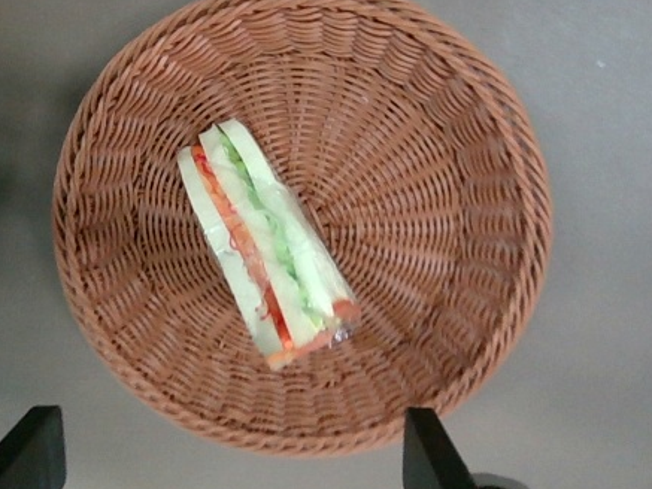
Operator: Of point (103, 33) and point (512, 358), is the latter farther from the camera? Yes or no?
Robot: Yes
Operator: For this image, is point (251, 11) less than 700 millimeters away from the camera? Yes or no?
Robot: Yes
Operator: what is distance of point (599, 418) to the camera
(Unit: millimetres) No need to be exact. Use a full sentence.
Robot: In camera coordinates, point (599, 418) has a depth of 446 millimeters.
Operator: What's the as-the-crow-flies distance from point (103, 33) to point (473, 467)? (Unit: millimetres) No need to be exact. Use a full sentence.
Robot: The Euclidean distance from point (103, 33) to point (473, 467) measures 411 millimeters.
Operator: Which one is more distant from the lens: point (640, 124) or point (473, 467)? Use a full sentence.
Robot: Of point (640, 124) and point (473, 467), the one with the larger depth is point (473, 467).
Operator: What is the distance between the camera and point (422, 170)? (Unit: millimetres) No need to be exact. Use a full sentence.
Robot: Along the camera's viewing axis, point (422, 170) is 370 millimeters out.
